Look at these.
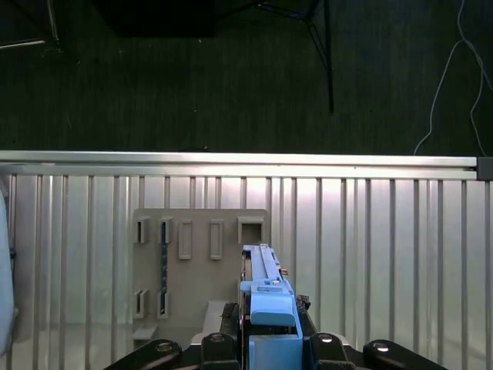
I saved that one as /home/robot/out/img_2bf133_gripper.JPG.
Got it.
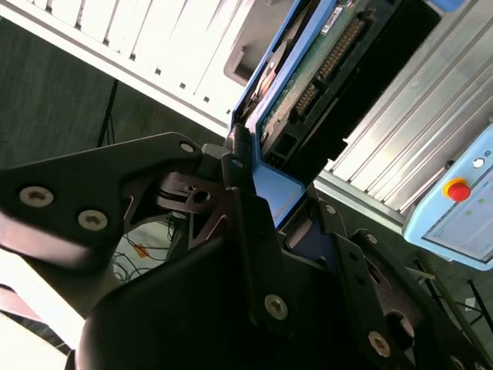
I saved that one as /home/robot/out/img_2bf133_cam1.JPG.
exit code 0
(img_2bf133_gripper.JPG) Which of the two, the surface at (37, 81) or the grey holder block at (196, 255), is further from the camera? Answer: The surface at (37, 81).
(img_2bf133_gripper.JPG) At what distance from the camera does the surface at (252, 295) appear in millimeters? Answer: 132 mm.
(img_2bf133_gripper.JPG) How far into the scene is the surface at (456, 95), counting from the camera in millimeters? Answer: 1312 mm.
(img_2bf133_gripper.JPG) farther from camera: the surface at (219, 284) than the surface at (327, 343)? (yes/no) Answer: Yes.
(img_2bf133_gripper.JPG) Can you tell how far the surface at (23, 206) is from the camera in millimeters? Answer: 464 mm.
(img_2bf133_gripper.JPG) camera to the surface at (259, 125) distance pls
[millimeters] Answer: 1280 mm.
